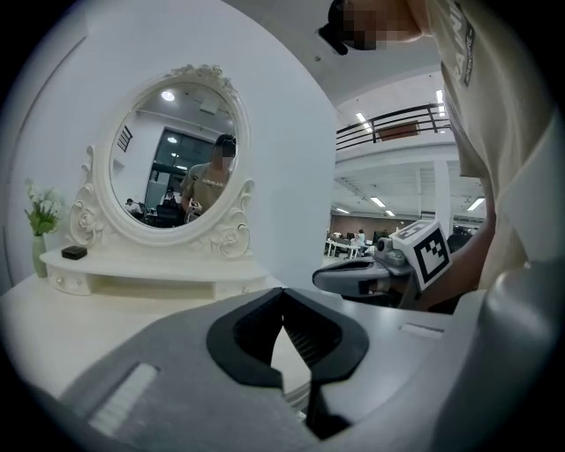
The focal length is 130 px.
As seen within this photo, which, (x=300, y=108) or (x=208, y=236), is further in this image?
(x=300, y=108)

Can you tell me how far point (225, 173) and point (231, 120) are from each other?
240 mm

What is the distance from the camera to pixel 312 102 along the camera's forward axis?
732 millimetres

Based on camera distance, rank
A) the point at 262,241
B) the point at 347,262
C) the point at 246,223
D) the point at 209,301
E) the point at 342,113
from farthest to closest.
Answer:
1. the point at 342,113
2. the point at 262,241
3. the point at 246,223
4. the point at 209,301
5. the point at 347,262

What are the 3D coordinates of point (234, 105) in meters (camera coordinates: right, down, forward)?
(-0.198, -0.487, 0.421)

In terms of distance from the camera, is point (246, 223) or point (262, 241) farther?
point (262, 241)

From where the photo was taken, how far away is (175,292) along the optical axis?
1.074 ft

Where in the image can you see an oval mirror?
[172,155]

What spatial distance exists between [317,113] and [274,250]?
3.186 ft

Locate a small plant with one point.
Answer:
(40, 217)

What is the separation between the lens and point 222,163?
0.469 meters

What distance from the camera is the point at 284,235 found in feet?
2.283

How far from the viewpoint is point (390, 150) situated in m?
2.073

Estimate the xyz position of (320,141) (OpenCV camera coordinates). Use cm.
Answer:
(25.3, -56.3, 80.6)

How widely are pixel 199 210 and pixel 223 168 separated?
0.188m

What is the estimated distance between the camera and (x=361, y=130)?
8.602 feet

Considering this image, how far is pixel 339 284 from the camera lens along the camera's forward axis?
0.162 meters

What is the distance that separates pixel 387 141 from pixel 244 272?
11.089 ft

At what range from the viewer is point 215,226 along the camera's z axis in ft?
1.477

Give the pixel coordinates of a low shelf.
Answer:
[149, 274]
